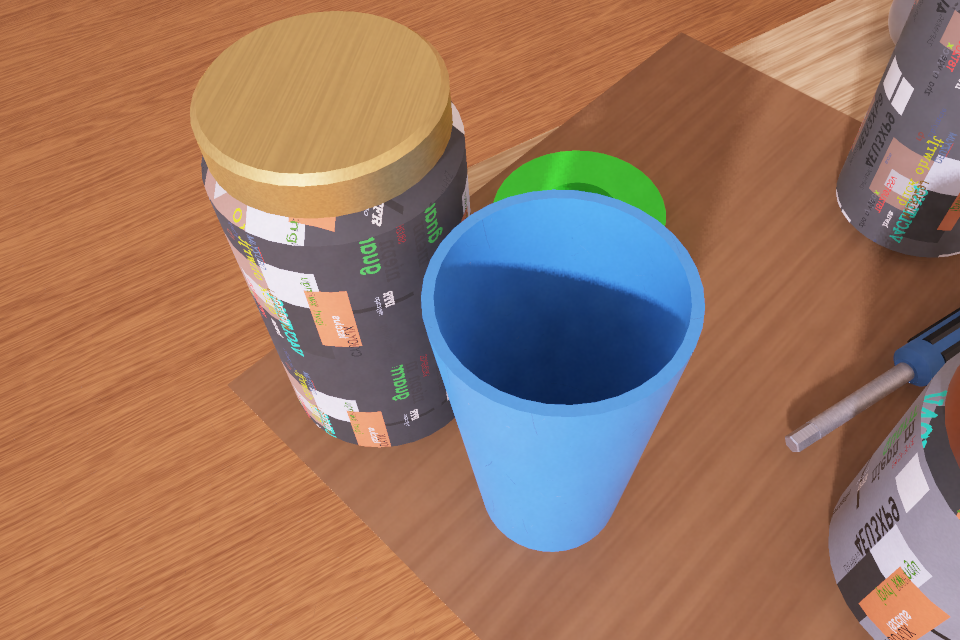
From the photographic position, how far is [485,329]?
24.3 centimetres

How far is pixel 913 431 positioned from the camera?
211 millimetres

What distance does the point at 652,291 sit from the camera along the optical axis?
220mm

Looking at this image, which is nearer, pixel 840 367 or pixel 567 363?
pixel 567 363

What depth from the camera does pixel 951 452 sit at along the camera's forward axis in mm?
198

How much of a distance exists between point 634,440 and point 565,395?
7.6 centimetres

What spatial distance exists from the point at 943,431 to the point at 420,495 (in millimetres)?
163

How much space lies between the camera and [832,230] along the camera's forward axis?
35.0 centimetres

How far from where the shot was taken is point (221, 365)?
1321 mm

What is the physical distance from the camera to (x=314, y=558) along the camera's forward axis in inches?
44.68

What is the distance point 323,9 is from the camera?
1850 millimetres

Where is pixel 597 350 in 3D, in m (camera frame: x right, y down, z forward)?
(0.036, 0.009, 0.256)

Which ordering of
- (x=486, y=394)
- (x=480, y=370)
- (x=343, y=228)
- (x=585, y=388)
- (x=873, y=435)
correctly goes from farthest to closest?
(x=873, y=435), (x=585, y=388), (x=480, y=370), (x=343, y=228), (x=486, y=394)

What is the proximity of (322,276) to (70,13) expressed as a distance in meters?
2.006

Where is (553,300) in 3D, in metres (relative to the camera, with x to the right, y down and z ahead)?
(0.022, -0.006, 0.246)

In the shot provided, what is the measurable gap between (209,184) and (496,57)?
1.600 meters

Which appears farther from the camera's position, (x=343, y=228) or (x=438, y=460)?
(x=438, y=460)
